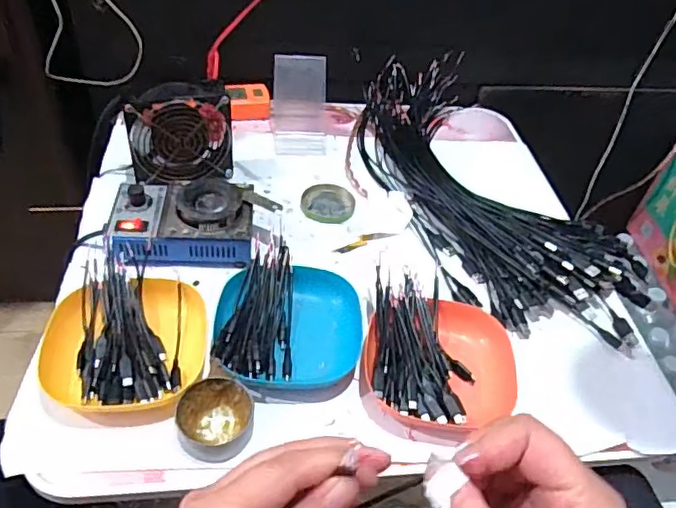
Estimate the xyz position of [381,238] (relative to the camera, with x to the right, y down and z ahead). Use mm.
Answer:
(51, -18, 670)

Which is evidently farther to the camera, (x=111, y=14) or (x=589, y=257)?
(x=111, y=14)

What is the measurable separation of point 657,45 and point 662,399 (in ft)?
1.921

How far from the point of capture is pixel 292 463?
251 mm

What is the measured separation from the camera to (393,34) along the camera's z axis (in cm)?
82.9

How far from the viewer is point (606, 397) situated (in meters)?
0.545

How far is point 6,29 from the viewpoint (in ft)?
2.479

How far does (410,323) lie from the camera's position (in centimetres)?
54.1

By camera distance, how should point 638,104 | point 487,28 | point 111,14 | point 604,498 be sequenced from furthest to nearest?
point 638,104, point 487,28, point 111,14, point 604,498

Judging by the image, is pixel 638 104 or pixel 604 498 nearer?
pixel 604 498

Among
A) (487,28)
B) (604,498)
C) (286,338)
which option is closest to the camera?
(604,498)

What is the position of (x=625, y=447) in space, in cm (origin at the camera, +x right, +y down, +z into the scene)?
(25.8, 17.4, 50.9)

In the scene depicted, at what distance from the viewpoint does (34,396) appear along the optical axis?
481 millimetres

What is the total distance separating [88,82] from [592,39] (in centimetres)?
74.6

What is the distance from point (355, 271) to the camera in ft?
2.040

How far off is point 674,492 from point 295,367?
2.115 ft

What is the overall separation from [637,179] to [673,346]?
12.11 inches

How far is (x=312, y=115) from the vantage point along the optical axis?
0.847m

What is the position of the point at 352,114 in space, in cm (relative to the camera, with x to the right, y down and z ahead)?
(2.2, -21.1, 85.5)

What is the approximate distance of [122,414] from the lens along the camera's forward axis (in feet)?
1.573

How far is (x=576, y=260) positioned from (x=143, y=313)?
46.3 cm

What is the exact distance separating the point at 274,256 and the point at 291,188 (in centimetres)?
16.7

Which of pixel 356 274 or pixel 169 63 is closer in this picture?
pixel 356 274
